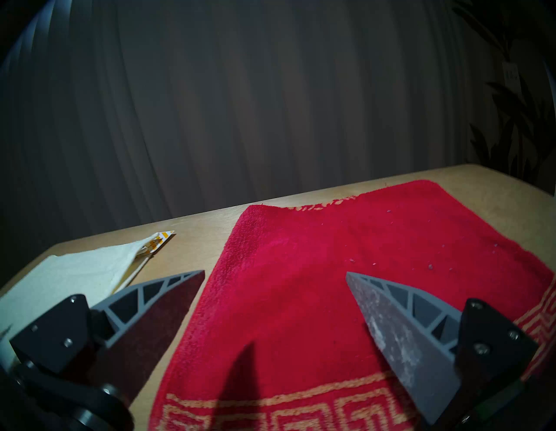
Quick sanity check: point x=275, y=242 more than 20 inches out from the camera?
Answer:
no
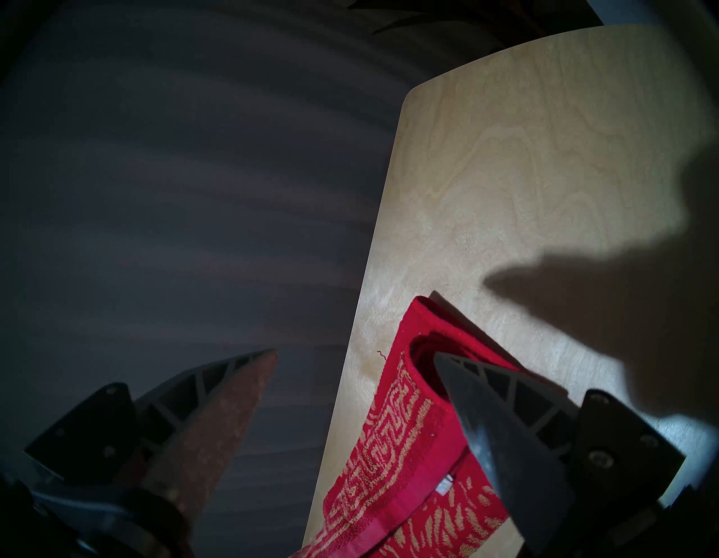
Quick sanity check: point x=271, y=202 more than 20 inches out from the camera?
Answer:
yes
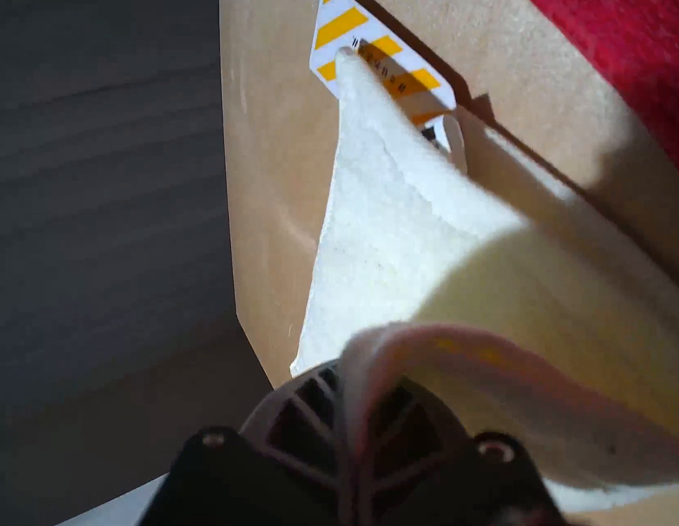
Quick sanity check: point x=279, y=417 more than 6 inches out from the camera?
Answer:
no
